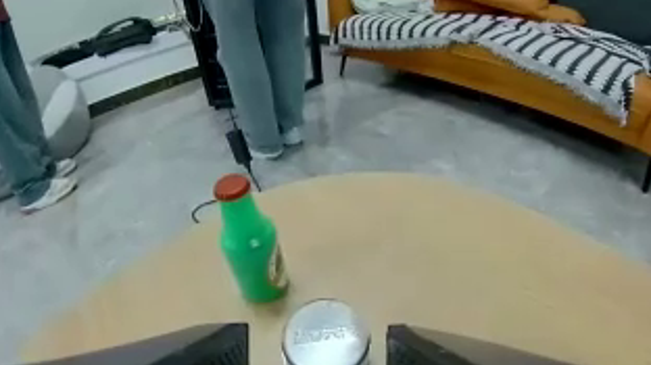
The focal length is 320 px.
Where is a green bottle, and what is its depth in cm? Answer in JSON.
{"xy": [249, 242], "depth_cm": 18.0}
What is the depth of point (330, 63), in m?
2.206
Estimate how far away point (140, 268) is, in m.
0.244
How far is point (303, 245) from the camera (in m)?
0.250
